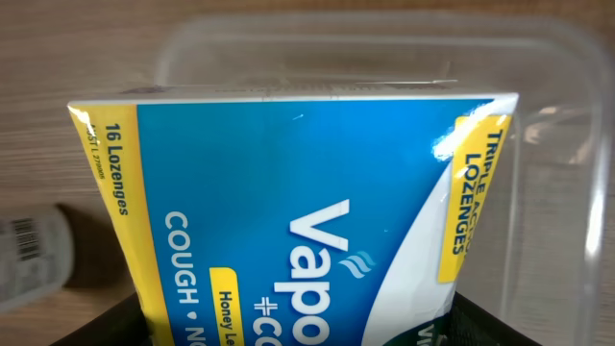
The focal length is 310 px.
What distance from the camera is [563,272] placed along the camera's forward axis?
17.4 cm

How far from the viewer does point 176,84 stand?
0.679 feet

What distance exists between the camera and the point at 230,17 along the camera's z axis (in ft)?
0.656

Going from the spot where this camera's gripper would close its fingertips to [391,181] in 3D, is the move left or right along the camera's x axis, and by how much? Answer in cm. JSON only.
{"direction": "right", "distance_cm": 1.7}

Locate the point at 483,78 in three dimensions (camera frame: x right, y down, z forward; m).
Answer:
(0.104, -0.054, 0.179)

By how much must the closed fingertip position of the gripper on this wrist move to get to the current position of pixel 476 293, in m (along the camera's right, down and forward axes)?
(0.101, 0.037, 0.086)

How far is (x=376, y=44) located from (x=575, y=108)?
4.59 inches

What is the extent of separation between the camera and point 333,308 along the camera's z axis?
6.8 cm

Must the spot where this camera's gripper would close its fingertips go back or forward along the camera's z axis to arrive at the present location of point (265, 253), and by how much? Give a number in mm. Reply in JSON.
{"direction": "back", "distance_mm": 31}

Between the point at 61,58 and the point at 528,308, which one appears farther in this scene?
the point at 61,58

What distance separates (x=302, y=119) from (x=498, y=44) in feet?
0.579

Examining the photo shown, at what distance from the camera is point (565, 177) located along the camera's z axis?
17.4 centimetres

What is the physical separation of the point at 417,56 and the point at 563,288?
15.7 centimetres

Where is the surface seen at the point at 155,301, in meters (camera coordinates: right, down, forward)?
(-0.032, 0.028, 0.067)

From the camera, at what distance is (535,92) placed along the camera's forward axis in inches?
6.89

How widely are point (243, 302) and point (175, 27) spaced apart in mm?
199

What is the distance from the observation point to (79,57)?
0.712ft

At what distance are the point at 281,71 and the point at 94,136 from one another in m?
0.152

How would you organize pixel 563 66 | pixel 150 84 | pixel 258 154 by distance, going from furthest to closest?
pixel 150 84 > pixel 563 66 > pixel 258 154

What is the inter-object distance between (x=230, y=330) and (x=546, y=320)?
0.194 m

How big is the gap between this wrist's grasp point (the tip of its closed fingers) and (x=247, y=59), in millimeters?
153

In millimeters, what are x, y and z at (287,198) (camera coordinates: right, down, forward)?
(-3, 5, 61)

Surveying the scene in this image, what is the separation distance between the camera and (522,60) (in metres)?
0.176

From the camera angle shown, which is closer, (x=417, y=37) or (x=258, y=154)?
(x=258, y=154)

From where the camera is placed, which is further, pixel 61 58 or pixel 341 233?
pixel 61 58

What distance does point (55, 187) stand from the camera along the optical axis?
22.1cm

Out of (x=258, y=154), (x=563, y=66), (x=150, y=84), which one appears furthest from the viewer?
(x=150, y=84)
